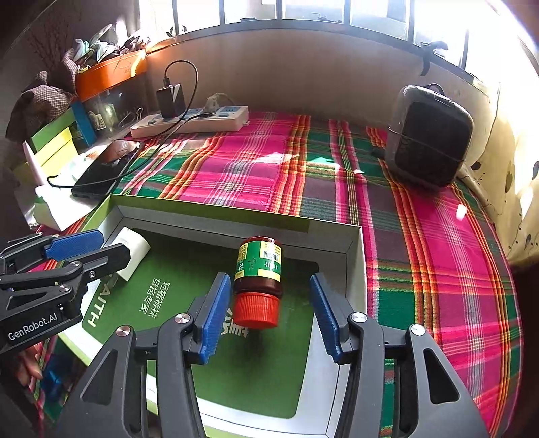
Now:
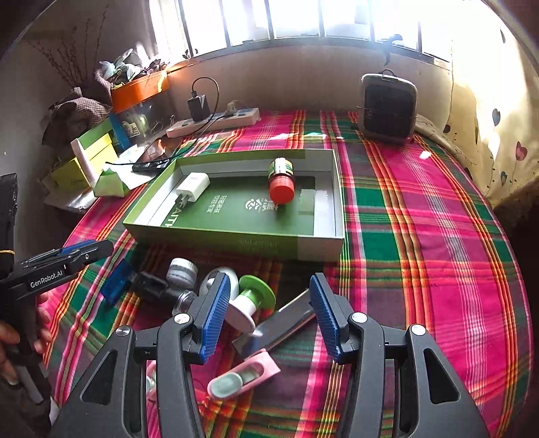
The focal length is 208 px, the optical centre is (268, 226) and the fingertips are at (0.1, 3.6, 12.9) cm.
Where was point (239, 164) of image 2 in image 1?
[197, 222]
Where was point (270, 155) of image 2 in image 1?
[247, 216]
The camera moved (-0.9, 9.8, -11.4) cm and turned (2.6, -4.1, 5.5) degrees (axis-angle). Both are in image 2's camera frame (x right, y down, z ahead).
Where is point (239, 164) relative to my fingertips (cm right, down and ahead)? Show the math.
Match in image 1: (197, 222)
Lens distortion: small
Without the rotation = (197, 222) rotated by (-2.6, 4.1, -5.5) degrees = (214, 237)
Disparity in y = 237 - 164 = 73 px
Pixels from centre = 237 - 226 = 11 px
Depth = (focal length * move down - pixels from centre * move ahead) / disparity = (208 * 9.8 - 11 * (-11.4)) / 73 = (2038.4 - (-125.4)) / 73 = 2163.8 / 73 = 29.6 cm
Right of the camera ≈ -4.3 cm
Down from the camera ≈ -9.1 cm
Offset = (right, down, depth) - fingertips = (-4.3, -9.1, 29.6) - (0.1, 3.6, 12.9) = (-4.4, -12.7, 16.7) cm
Between the fingers? no
